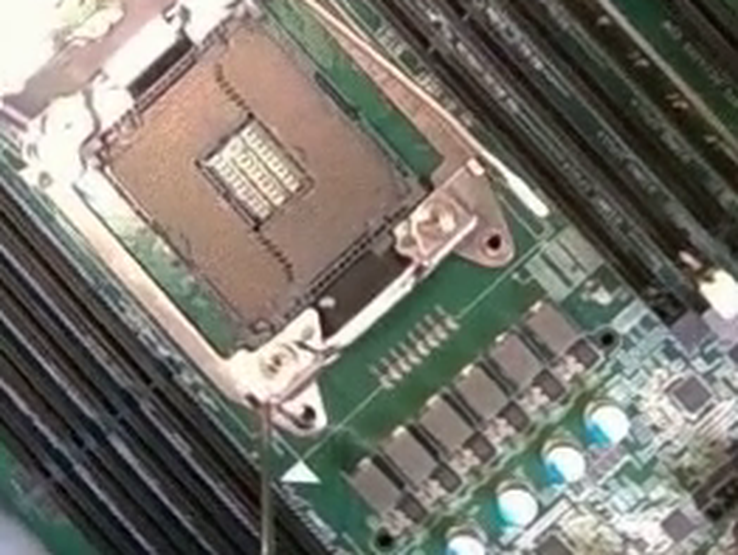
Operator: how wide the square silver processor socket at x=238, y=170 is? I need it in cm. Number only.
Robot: 8.8
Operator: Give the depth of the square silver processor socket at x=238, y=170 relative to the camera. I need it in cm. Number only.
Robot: 24.6
